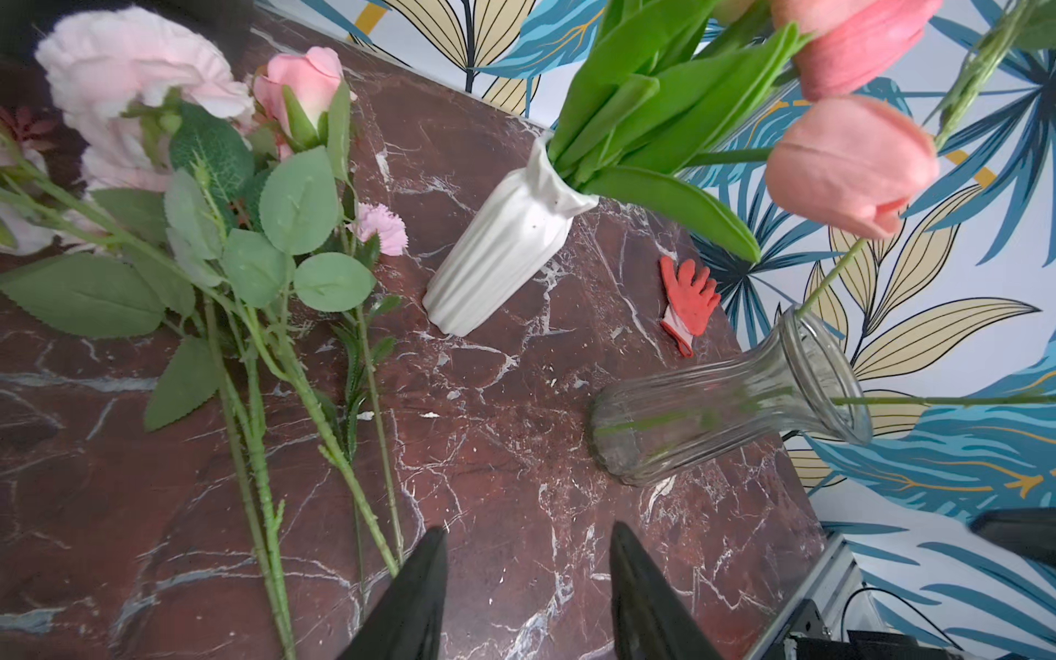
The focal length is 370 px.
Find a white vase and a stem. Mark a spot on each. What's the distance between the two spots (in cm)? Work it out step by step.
White vase: pixel (515, 235), depth: about 24.2 cm
Stem: pixel (368, 356), depth: about 26.5 cm
Offset in the image plane: about 13.0 cm
Depth offset = 26.5 - 24.2 = 2.3 cm
Straight-line distance = sqrt(offset in the image plane^2 + depth offset^2) = sqrt(13.0^2 + 2.3^2) = 13.2 cm
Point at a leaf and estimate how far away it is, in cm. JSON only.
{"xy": [188, 381], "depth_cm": 22.4}
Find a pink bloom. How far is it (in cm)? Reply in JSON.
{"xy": [852, 161], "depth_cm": 11.4}
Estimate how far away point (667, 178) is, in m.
0.174
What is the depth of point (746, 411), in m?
0.284
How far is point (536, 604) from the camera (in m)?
0.296
